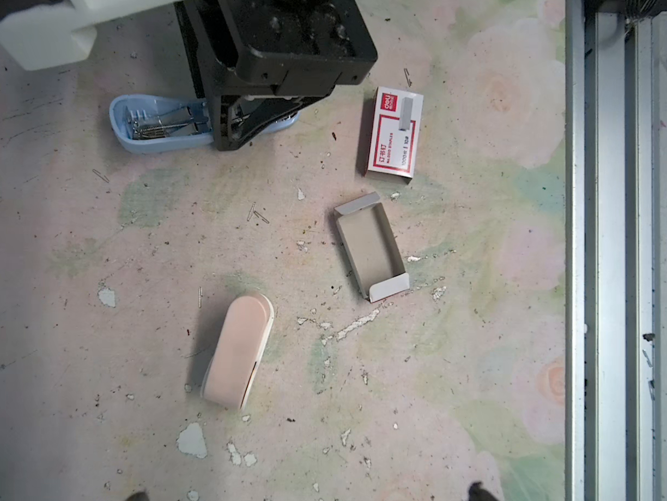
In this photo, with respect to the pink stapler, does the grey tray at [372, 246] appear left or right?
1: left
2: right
2

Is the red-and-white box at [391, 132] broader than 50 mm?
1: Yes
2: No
2

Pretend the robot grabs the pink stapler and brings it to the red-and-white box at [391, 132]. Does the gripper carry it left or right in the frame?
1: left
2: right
2

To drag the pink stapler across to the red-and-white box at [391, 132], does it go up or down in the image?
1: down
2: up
2

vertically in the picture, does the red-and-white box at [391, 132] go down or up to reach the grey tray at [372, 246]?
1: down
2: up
1

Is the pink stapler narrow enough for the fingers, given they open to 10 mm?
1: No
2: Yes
1

